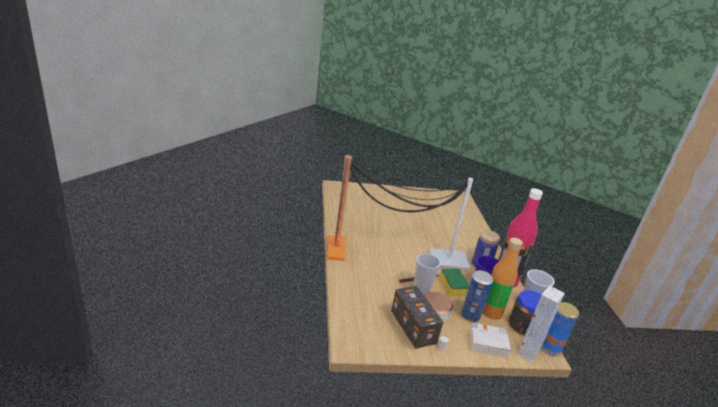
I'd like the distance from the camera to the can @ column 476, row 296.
122 centimetres
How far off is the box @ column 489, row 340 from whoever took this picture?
117 centimetres
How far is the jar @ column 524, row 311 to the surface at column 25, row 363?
187 centimetres
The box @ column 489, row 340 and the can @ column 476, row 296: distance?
11 centimetres
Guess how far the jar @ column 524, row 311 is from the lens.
121 centimetres
